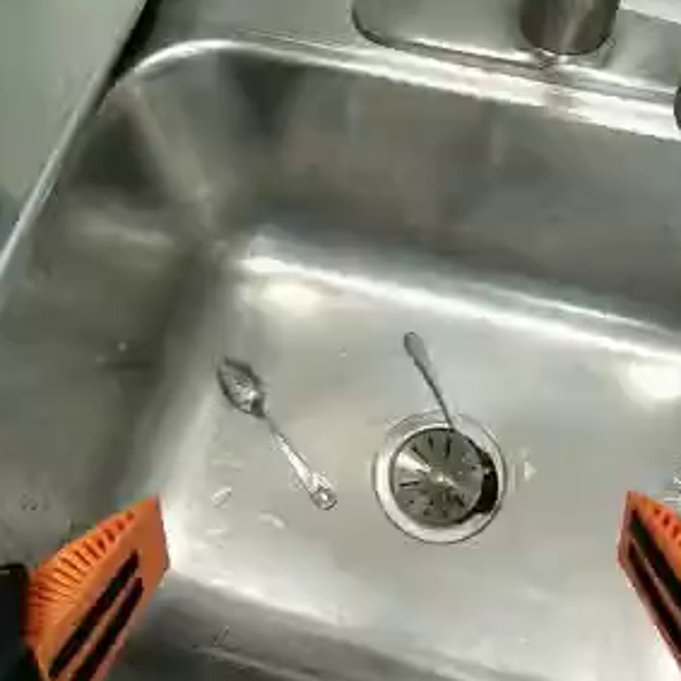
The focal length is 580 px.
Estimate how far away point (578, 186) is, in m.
0.405
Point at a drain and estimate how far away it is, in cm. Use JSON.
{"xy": [439, 475], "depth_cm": 49.7}
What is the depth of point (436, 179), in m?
0.432
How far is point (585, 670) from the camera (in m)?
0.447
